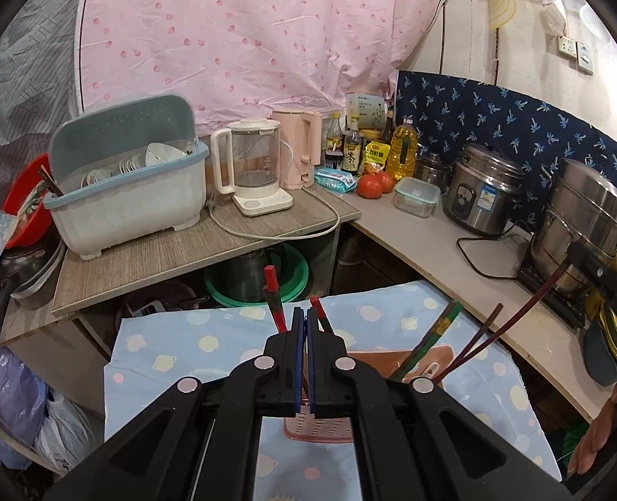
the blue-rimmed dish rack at (131, 188) camera range (inches): 15.4
pixel (265, 36) camera range (inches): 22.2
the lidded box at (416, 194) camera range (inches): 28.2
the holder at (317, 429) camera range (inches): 9.2
the green chopstick at (426, 342) camera range (inches): 8.7
